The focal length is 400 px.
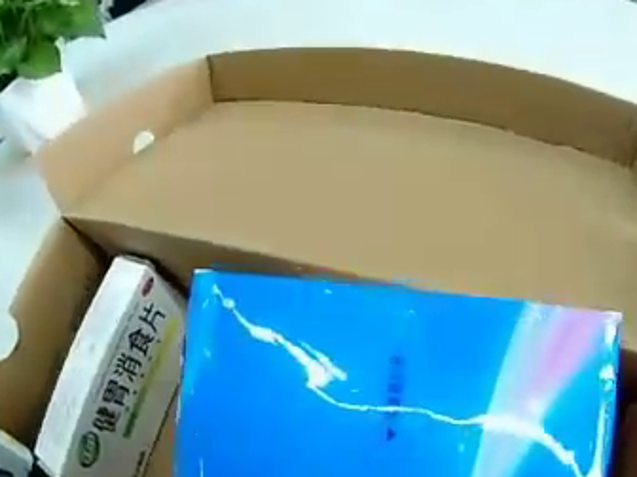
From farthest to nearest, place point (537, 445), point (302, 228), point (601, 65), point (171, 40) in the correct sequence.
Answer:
point (171, 40), point (601, 65), point (302, 228), point (537, 445)

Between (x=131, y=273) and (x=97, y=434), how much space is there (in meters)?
0.082

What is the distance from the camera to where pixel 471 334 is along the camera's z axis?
0.067 meters

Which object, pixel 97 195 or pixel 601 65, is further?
pixel 601 65

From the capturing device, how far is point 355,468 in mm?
60

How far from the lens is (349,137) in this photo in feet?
0.682

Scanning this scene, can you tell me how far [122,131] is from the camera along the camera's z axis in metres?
0.220

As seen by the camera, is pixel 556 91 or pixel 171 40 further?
pixel 171 40

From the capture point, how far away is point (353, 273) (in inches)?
5.04

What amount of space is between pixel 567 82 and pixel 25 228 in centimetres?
52.8

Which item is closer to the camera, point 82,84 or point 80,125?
point 80,125

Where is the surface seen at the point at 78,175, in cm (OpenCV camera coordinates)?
(-13.7, -4.3, 19.9)

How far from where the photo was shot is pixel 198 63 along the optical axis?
26.2cm

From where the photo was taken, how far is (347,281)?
0.128 metres

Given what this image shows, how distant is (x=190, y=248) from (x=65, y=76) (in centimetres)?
55.9

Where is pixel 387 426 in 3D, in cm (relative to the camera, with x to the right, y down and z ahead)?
(1.2, 3.2, 6.2)

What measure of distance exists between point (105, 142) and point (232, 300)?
0.188 meters

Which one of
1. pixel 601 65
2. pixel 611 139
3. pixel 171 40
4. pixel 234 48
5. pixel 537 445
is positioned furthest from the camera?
pixel 171 40

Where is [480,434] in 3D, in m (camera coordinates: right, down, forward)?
(0.028, 0.033, 0.059)

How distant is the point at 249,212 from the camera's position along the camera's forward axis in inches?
6.37

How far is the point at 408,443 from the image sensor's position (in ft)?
0.198

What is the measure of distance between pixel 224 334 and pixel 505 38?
0.448 meters

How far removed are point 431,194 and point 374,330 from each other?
104mm
